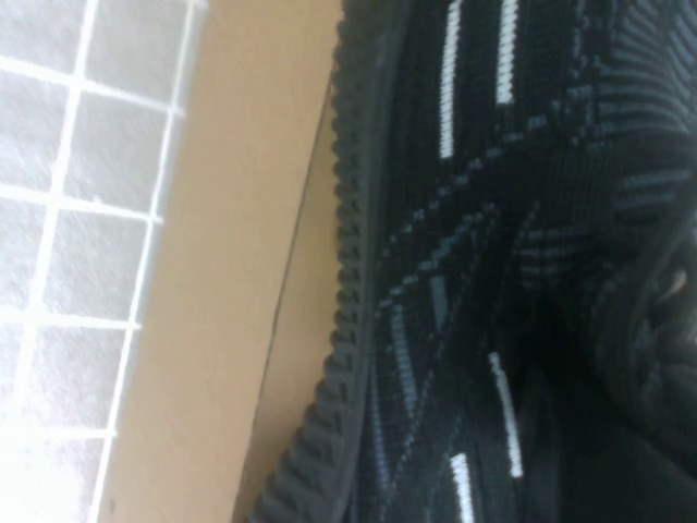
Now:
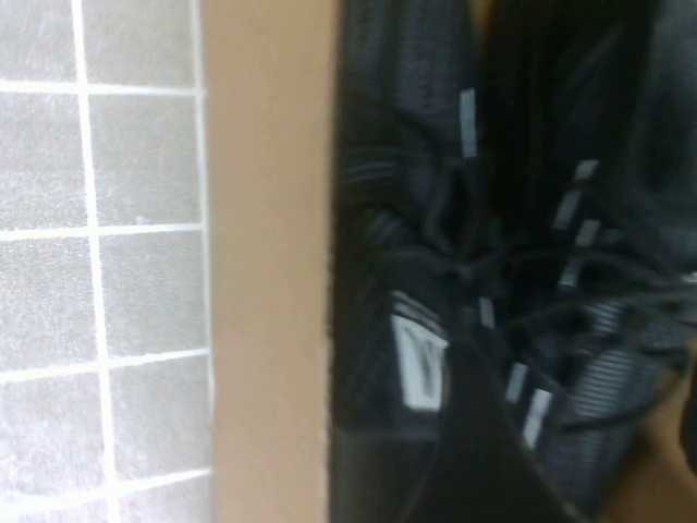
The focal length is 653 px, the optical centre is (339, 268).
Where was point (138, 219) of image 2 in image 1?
[95, 199]
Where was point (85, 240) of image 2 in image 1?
[44, 205]
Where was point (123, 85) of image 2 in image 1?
[111, 87]
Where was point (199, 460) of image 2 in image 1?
[95, 420]
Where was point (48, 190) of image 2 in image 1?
[25, 156]
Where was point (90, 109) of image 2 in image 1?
[79, 100]
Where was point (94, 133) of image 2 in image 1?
[76, 120]
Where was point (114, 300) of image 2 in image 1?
[57, 263]
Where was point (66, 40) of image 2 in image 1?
[74, 40]
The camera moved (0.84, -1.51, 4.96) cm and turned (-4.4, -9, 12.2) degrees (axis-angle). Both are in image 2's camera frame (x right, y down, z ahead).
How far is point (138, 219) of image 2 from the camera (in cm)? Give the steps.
Same point in image 1: (95, 199)
Lens distortion: small
With the camera's turn undone = (95, 199) rotated by (4.4, 9, -12.2) degrees = (190, 193)
Disparity in x = 190 - 138 = 52 px
Pixels from centre = 190 - 339 = -149 px
Depth = (focal length × move right - pixels from centre × move ahead) / disparity = (653 × 0.84 - (-149) × 4.96) / 52 = (548.52 - (-739.04)) / 52 = 1287.56 / 52 = 24.8 cm
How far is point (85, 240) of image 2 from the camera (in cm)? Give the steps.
Same point in image 1: (44, 205)
Lens distortion: small
With the camera's turn undone = (44, 205) rotated by (4.4, 9, -12.2) degrees = (147, 210)
Disparity in x = 147 - 85 = 62 px
Pixels from centre = 147 - 339 = -192 px
Depth = (focal length × move right - pixels from centre × move ahead) / disparity = (653 × 0.84 - (-192) × 4.96) / 62 = (548.52 - (-952.32)) / 62 = 1500.84 / 62 = 24.2 cm
